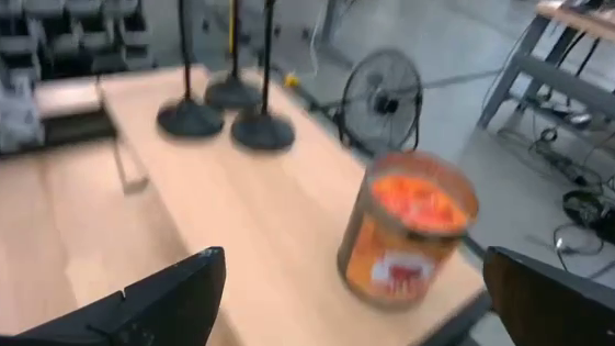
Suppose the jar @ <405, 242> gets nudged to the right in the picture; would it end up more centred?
No

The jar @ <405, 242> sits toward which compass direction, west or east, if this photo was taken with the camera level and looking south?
West

